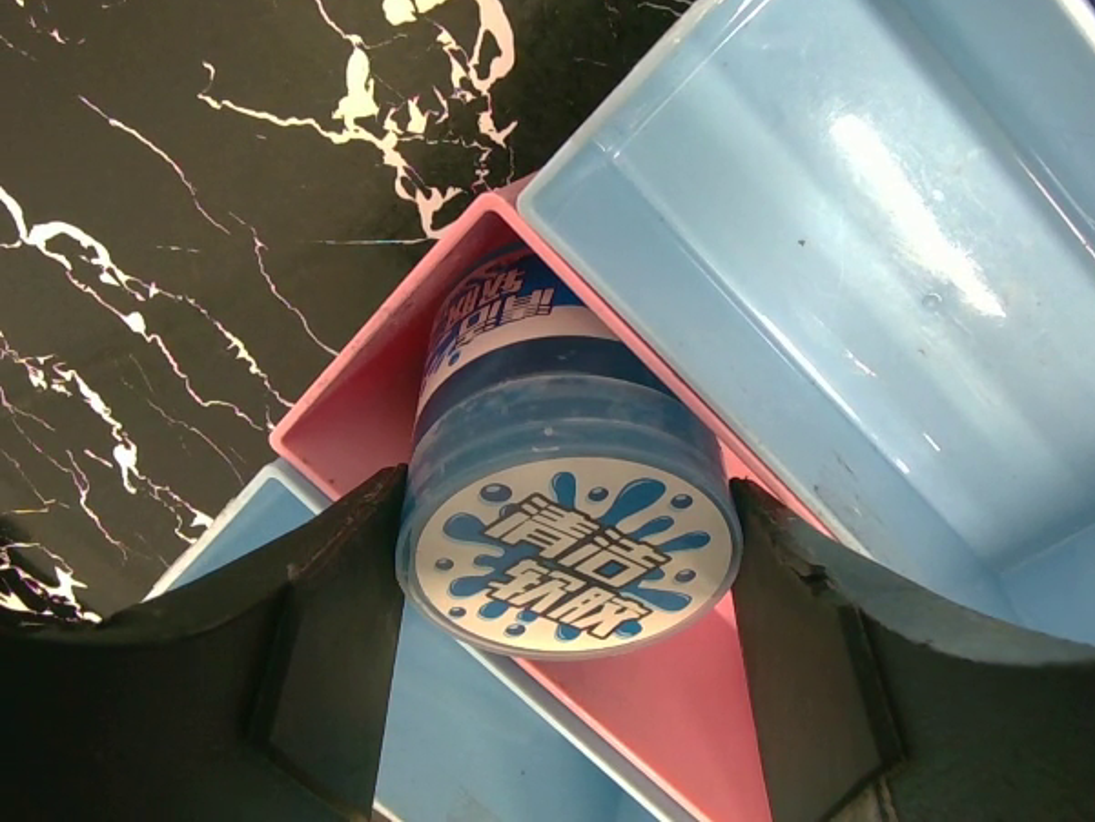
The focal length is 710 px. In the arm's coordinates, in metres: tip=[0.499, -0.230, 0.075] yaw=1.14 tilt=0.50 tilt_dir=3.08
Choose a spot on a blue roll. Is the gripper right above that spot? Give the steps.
Blue roll: pixel (569, 560)
Where the gripper would land: (576, 483)
Offset right in the image ≈ 0.005 m
Offset up in the image ≈ 0.001 m
Image right, in the arm's axes = (cos(yaw), sin(yaw)) = (cos(1.14), sin(1.14)) = (0.418, 0.909)
Image up, in the arm's axes = (-sin(yaw), cos(yaw)) = (-0.909, 0.418)
Move = offset right × image right + offset up × image up = 0.005 × (0.418, 0.909) + 0.001 × (-0.909, 0.418) = (0.001, 0.005) m
New position = tip + move = (0.499, -0.230) + (0.001, 0.005) = (0.500, -0.225) m
Length of the move = √(0.001² + 0.005²) = 0.005 m
Lined up (within 0.02 m)? 0.005 < 0.02, so yes
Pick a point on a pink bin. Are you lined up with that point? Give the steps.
Pink bin: pixel (348, 412)
Where the gripper would land: (576, 483)
Offset right in the image ≈ -0.053 m
Offset up in the image ≈ 0.008 m
Image right, in the arm's axes = (cos(yaw), sin(yaw)) = (cos(1.14), sin(1.14)) = (0.418, 0.909)
Image up, in the arm's axes = (-sin(yaw), cos(yaw)) = (-0.909, 0.418)
Move = offset right × image right + offset up × image up = -0.053 × (0.418, 0.909) + 0.008 × (-0.909, 0.418) = (-0.029, -0.045) m
New position = tip + move = (0.499, -0.230) + (-0.029, -0.045) = (0.470, -0.275) m
Length of the move = √((-0.029)² + (-0.045)²) = 0.054 m
Lined up (within 0.02 m)? 0.054 ≥ 0.02, so no
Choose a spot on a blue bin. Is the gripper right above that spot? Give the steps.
Blue bin: pixel (875, 257)
Where the gripper would land: (576, 483)
Offset right in the image ≈ 0.062 m
Offset up in the image ≈ 0.040 m
Image right, in the arm's axes = (cos(yaw), sin(yaw)) = (cos(1.14), sin(1.14)) = (0.418, 0.909)
Image up, in the arm's axes = (-sin(yaw), cos(yaw)) = (-0.909, 0.418)
Move = offset right × image right + offset up × image up = 0.062 × (0.418, 0.909) + 0.040 × (-0.909, 0.418) = (-0.010, 0.073) m
New position = tip + move = (0.499, -0.230) + (-0.010, 0.073) = (0.489, -0.157) m
Length of the move = √((-0.010)² + 0.073²) = 0.074 m
Lined up (within 0.02 m)? 0.074 ≥ 0.02, so no
